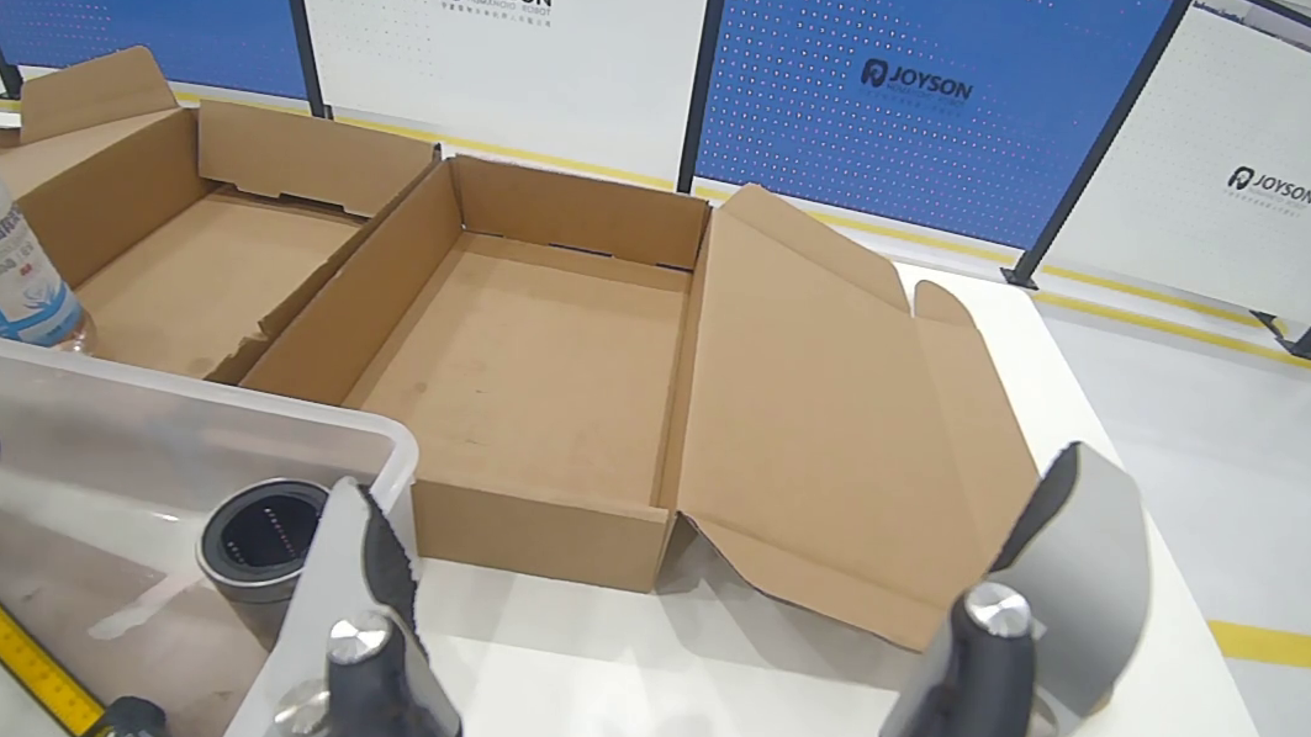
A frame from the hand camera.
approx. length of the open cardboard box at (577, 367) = 48.1 cm
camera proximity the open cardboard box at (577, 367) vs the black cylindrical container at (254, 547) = The black cylindrical container
